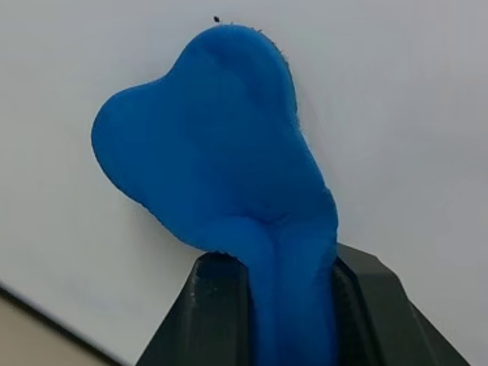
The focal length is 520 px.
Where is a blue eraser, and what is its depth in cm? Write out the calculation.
Position in the image: (202, 145)
Edge pixels: (168, 72), (336, 350)
Span in pixels = √((336 − 168)² + (350 − 72)²) = 325 px
True span ≈ 5.4 cm
Distance from the camera = focal length × true span / span in pixels = 520 × 5.4 / 325 = 8.6 cm
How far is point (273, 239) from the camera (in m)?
0.087
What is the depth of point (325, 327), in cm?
7.7
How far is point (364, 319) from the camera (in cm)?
7.0
